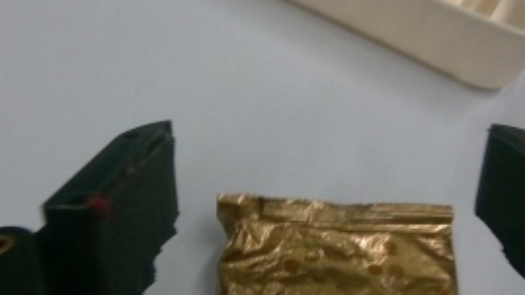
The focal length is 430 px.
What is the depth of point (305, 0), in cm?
28.2
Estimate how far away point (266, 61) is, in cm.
25.7
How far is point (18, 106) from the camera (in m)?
0.21
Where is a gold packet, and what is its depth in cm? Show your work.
Pixel: (338, 290)
Edges: (221, 282), (455, 282)
Size in the image = 455 − 221 = 234 px
True size ≈ 8.7 cm
Depth = focal length × true size ÷ size in the image = 430 × 8.7 ÷ 234 = 16.0 cm
